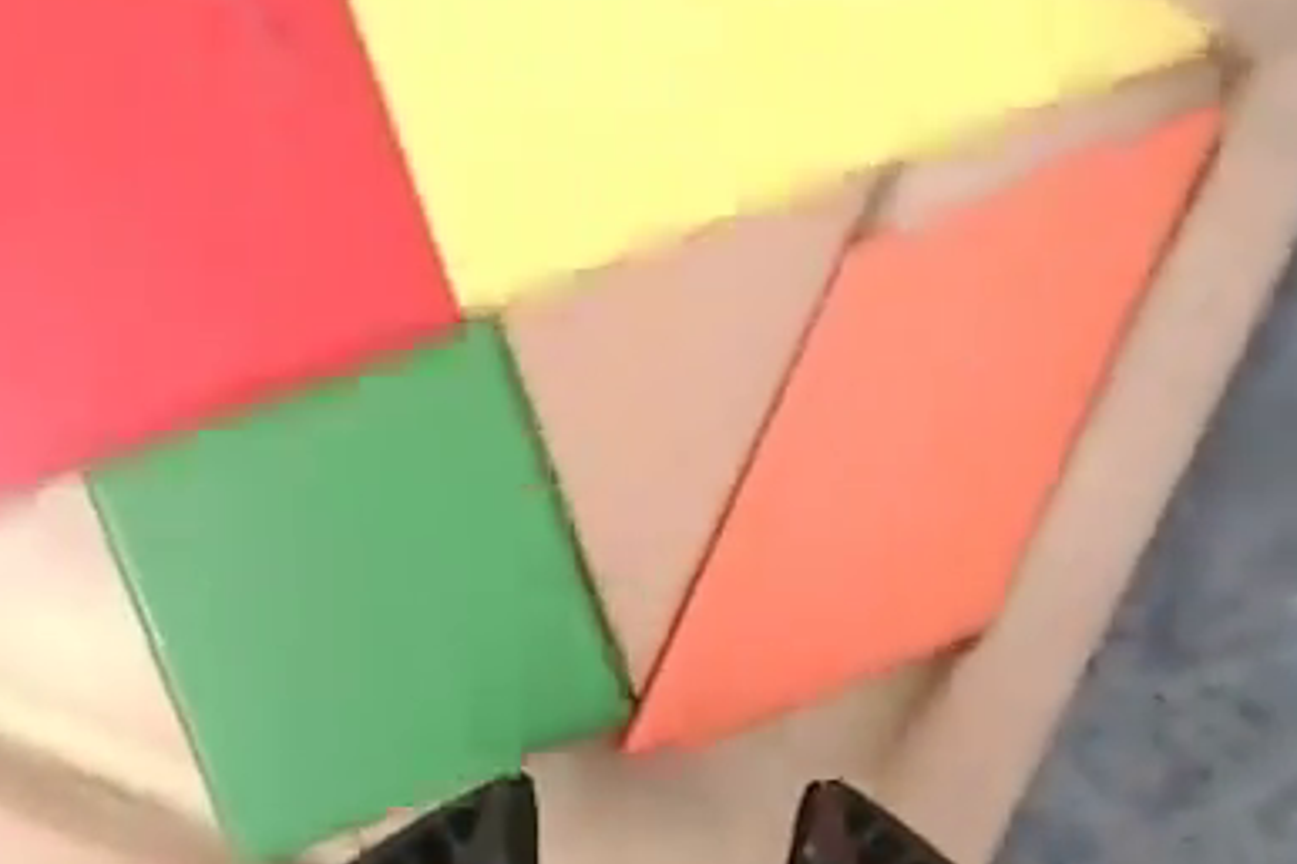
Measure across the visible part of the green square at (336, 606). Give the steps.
True size ≈ 3.8 cm
Edge pixels: (165, 673), (566, 518)
Size in pixels = √((566 − 165)² + (673 − 518)²) = 430 px
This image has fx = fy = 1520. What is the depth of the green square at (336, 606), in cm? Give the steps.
Depth = focal length × true size / size in pixels = 1520 × 3.8 / 430 = 13.4 cm
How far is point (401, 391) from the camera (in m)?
0.135
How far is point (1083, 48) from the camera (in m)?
0.138
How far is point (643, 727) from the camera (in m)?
0.140
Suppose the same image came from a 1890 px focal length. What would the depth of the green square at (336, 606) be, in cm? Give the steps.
Depth = focal length × true size / size in pixels = 1890 × 3.8 / 430 = 16.7 cm
